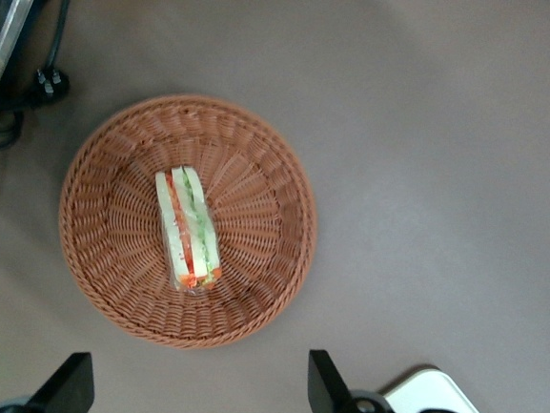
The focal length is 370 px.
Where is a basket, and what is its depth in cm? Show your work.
Position in the image: (264, 219)
Endpoints: (96, 130), (278, 312)
Size in pixels = sqrt((278 - 96)^2 + (312 - 130)^2) = 257 px
Physical size ≈ 29.3 cm
Depth = focal length * physical size / size in pixels = 370 * 29.3 / 257 = 42.2 cm
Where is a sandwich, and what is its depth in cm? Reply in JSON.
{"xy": [189, 234], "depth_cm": 40.6}
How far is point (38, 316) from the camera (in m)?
0.504
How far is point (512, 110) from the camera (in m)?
0.448
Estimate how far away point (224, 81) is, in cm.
44.6
